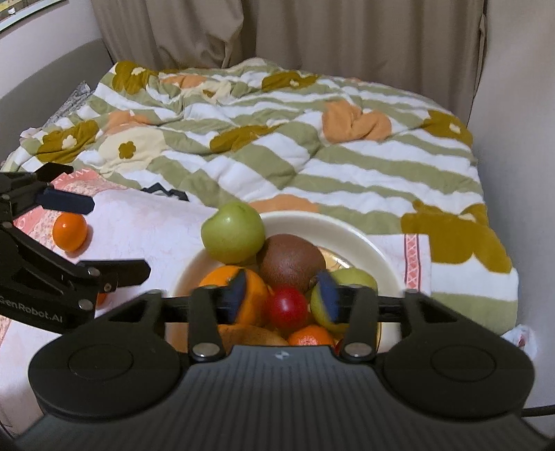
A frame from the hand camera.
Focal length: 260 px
Q: The kiwi @ (290,260) vs the small orange @ (311,335), which is nearer the lens?
A: small orange
Q: Does the width of the red fruit @ (286,307) exceed 1 cm? Write 1 for yes and 0 for no.
A: 1
Q: How much distance separates the camera from the red fruit @ (286,307)? Use centimeters. Round it.
A: 18
Q: How far is the red fruit @ (286,307) to the kiwi @ (290,260)? Use centimeters. Round it.
A: 4
